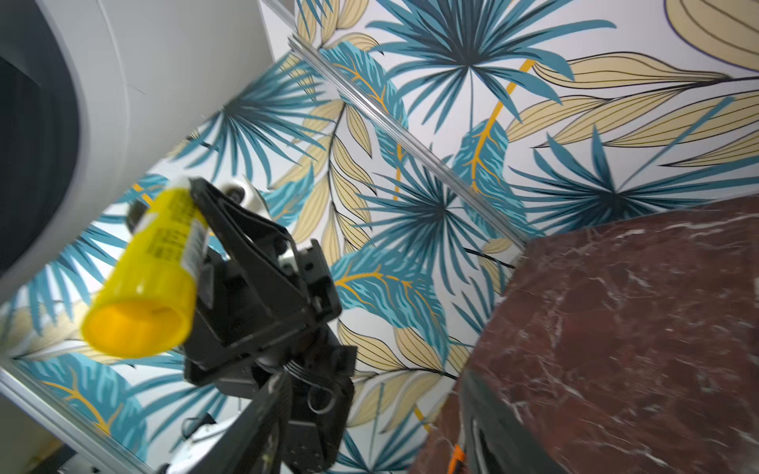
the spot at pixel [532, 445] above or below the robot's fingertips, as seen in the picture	Below.
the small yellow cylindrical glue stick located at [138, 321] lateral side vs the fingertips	Left.
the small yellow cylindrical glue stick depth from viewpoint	0.08 m.
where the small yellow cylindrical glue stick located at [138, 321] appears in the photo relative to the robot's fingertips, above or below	Above.
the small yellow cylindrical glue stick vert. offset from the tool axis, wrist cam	Up: 0.03 m.
